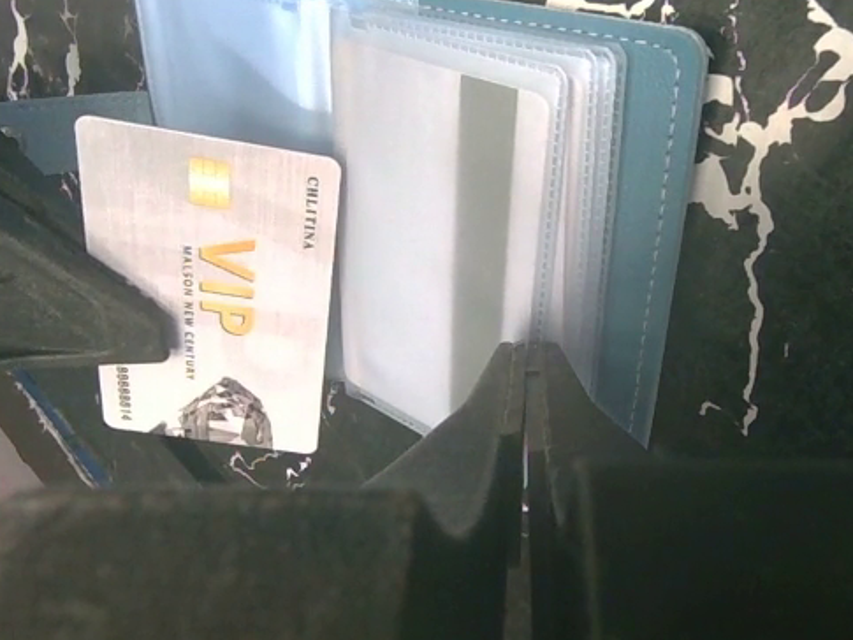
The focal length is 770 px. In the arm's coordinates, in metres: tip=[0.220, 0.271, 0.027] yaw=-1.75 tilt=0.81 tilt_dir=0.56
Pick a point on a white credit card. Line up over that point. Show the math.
White credit card: at (211, 211)
Going straight down, the gripper lands at: (567, 332)
Offset right in the picture ≈ -0.072 m
Offset up in the picture ≈ 0.022 m
Picture right, in the arm's axes = (cos(yaw), sin(yaw)) = (cos(-1.75), sin(-1.75)) = (-0.178, -0.984)
Picture up, in the arm's axes = (-sin(yaw), cos(yaw)) = (0.984, -0.178)
Move = offset right × picture right + offset up × picture up = -0.072 × (-0.178, -0.984) + 0.022 × (0.984, -0.178) = (0.034, 0.067) m
New position = tip + move = (0.220, 0.271) + (0.034, 0.067) = (0.254, 0.338) m
Distance to move = √(0.034² + 0.067²) = 0.075 m
Lined up before the move (within 0.02 m)? 0.075 ≥ 0.02, so no
